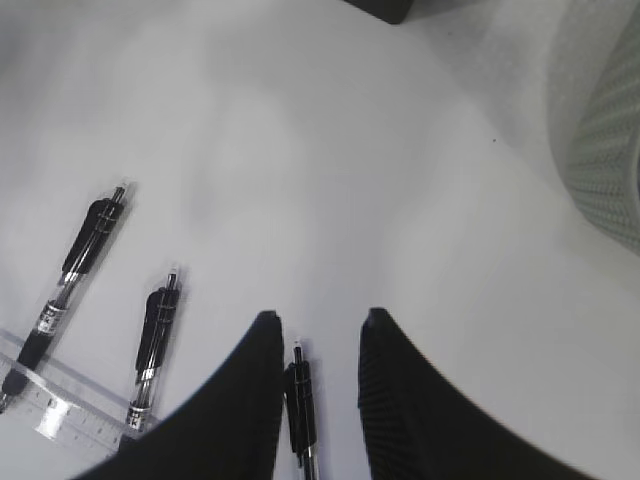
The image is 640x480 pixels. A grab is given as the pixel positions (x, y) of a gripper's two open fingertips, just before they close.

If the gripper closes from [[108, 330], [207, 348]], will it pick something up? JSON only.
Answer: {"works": true}

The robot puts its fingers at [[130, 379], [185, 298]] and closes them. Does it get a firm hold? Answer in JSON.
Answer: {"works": false, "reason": "slips"}

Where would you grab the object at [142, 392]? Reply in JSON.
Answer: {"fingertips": [[122, 348], [184, 364]]}

